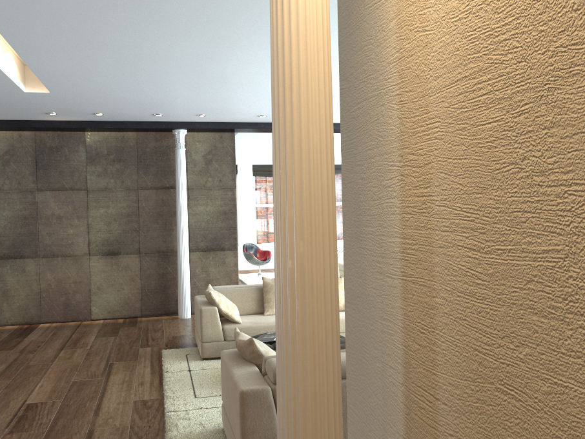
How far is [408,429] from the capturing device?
156cm

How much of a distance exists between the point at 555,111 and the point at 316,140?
62 centimetres

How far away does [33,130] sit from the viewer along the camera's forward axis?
27.7 ft

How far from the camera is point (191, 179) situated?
9072mm

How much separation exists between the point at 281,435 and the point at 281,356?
0.68 ft

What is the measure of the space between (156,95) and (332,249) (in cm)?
569

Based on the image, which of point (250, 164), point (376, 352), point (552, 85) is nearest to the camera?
point (552, 85)

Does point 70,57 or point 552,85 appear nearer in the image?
point 552,85

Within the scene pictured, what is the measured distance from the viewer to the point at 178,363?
5997 mm

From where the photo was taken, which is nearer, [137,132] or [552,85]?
[552,85]

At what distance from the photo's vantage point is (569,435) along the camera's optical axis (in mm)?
949

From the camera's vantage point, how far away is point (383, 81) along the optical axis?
65.8 inches

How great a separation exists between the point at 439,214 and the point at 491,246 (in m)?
0.22

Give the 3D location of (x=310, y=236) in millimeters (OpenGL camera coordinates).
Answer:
(46, -43, -1450)

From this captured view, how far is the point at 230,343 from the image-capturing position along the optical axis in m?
6.15

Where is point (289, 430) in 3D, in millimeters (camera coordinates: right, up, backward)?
(-8, -542, -1470)

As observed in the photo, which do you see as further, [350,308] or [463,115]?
[350,308]

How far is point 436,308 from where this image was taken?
139 centimetres

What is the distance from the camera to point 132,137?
886 centimetres

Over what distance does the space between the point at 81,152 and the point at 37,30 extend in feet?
15.1

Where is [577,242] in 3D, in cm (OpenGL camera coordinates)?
(45, -4, -92)

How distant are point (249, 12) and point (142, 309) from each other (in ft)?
19.7

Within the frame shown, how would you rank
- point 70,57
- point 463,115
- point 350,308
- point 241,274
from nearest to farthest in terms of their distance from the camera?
point 463,115, point 350,308, point 70,57, point 241,274
